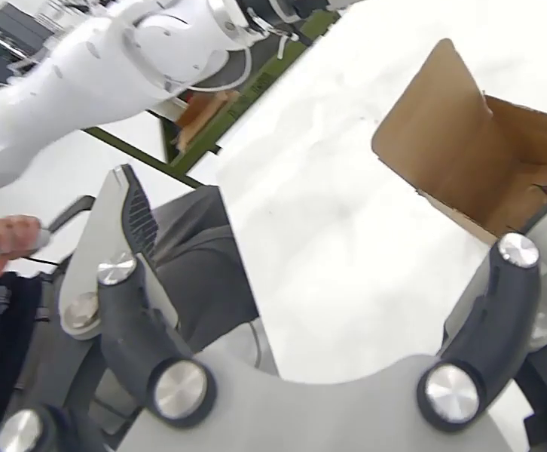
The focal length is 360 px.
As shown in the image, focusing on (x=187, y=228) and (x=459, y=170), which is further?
(x=187, y=228)

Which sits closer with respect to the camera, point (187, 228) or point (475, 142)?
point (475, 142)

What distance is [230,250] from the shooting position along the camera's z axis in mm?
730

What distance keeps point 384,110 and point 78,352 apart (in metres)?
0.399

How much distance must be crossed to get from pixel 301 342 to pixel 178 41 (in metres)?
0.331

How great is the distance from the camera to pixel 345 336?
373 mm

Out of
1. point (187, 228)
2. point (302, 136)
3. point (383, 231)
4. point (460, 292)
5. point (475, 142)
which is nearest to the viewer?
point (475, 142)

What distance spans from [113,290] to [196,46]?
31.8 cm

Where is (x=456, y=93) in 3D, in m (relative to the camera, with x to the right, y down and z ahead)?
(0.118, -0.084, 0.206)

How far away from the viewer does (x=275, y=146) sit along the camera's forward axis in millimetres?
531

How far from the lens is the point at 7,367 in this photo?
25.66 inches

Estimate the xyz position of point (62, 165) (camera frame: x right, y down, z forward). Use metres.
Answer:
(-1.598, -0.465, 2.907)

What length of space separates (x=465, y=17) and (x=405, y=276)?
309mm

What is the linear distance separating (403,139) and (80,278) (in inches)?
7.16

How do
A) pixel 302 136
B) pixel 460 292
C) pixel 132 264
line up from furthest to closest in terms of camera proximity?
pixel 302 136
pixel 460 292
pixel 132 264

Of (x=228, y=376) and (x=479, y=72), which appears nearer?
(x=228, y=376)

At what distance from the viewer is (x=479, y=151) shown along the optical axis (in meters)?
0.251

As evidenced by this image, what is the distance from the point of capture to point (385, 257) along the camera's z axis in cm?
36.2

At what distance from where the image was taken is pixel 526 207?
0.272m

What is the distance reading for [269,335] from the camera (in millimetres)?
445

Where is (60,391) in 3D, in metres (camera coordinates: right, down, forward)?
(-0.040, 0.030, 0.080)

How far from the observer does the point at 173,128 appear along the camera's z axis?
43.45 inches

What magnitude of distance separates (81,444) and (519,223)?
0.311m
